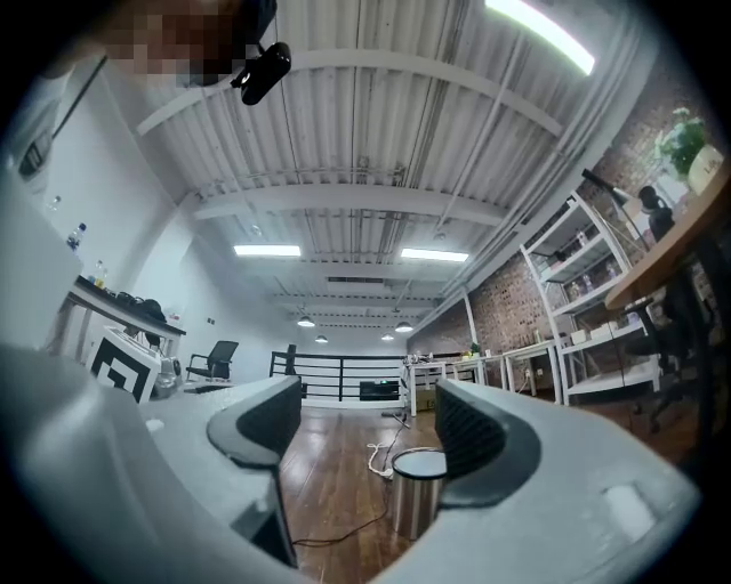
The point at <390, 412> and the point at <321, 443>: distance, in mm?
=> 1545 mm
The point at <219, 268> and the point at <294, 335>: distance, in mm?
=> 3835 mm
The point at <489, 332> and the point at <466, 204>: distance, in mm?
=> 2568 mm
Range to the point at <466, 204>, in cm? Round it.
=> 220 cm
